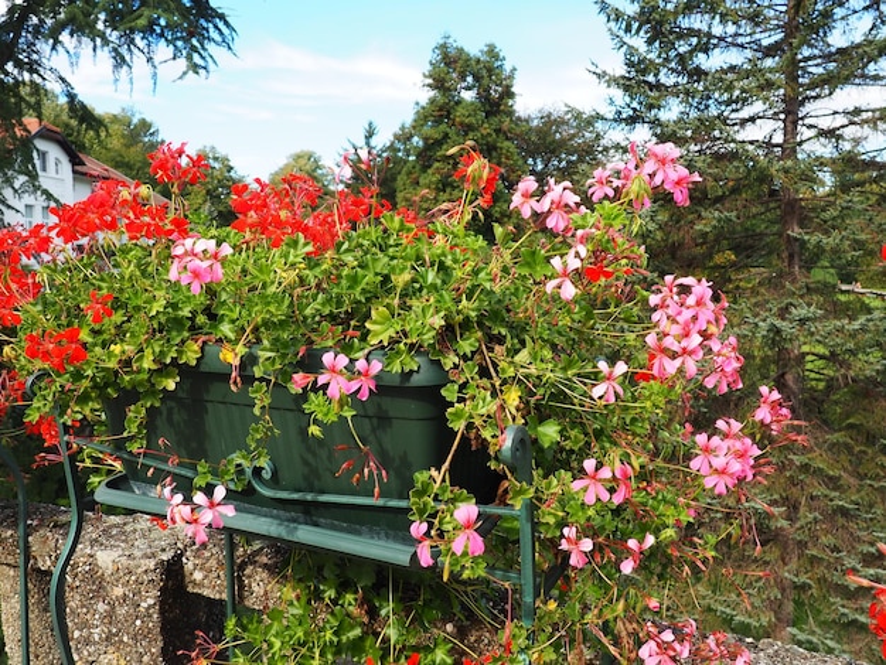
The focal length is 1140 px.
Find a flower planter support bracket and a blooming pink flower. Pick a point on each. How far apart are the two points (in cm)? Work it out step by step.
Flower planter support bracket: at (344, 532), depth ≈ 138.9 cm
Blooming pink flower: at (197, 262), depth ≈ 138.3 cm
Offset in the image plane ≈ 37.5 cm
Depth offset = 138.9 - 138.3 = 0.6 cm
Straight-line distance = √(offset in the image plane² + depth offset²) = √(37.5² + 0.6²) = 37.5 cm
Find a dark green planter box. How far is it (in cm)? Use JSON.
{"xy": [300, 454], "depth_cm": 140.6}
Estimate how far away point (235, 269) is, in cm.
145.5
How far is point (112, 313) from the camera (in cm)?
151.9
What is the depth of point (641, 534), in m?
1.430
